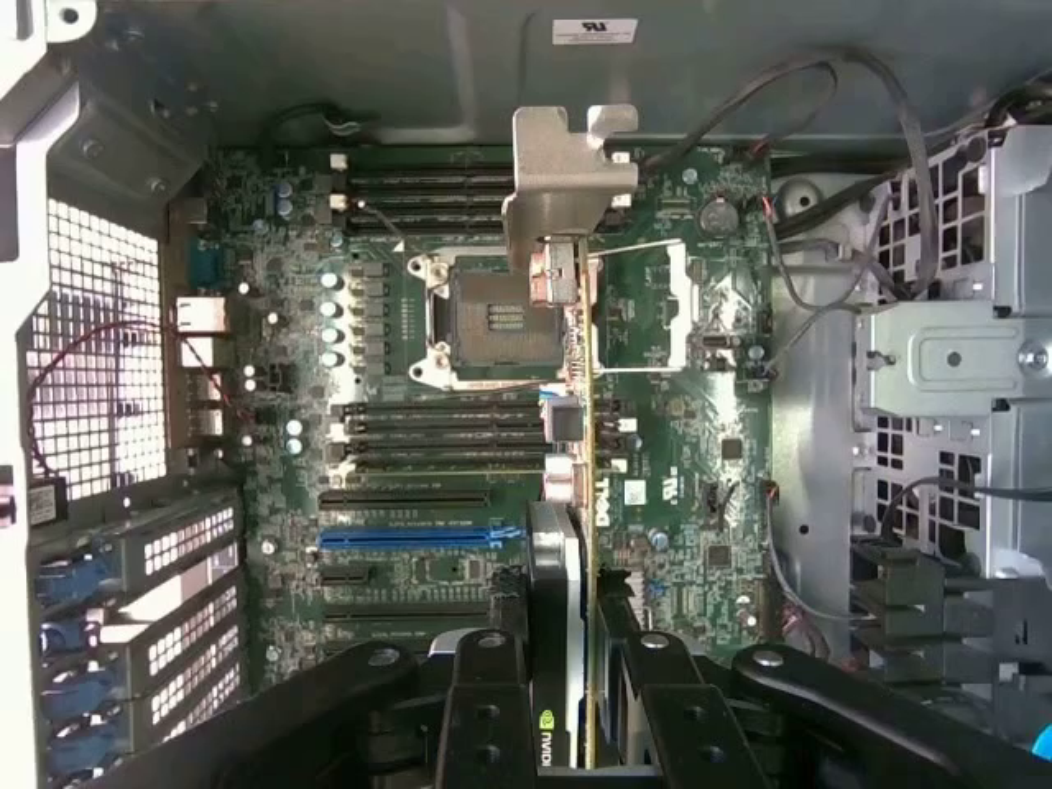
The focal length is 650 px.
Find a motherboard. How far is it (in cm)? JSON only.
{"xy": [415, 401], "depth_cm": 34.2}
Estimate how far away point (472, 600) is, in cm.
34.8
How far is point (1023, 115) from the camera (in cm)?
28.4
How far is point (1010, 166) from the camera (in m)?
0.271
